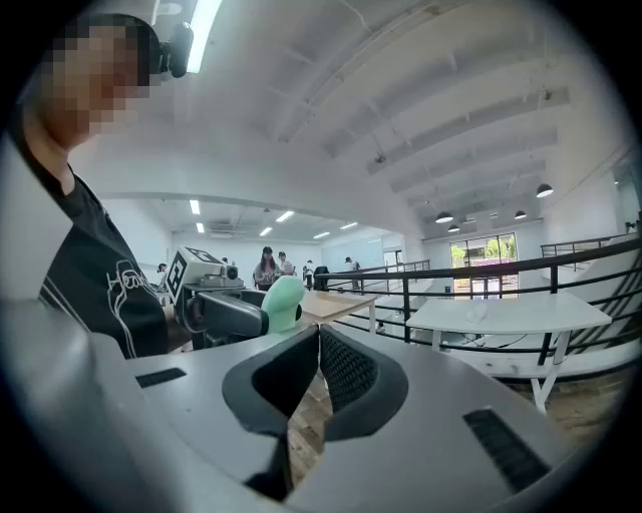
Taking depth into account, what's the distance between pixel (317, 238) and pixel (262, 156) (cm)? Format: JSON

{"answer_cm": 487.6}

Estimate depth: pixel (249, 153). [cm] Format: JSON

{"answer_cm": 225.6}

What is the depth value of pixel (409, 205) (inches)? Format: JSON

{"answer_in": 236.1}

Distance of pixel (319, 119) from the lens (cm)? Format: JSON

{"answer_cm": 219.1}

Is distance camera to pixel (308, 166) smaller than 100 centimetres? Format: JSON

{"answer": false}

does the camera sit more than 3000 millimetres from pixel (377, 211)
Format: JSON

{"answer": true}

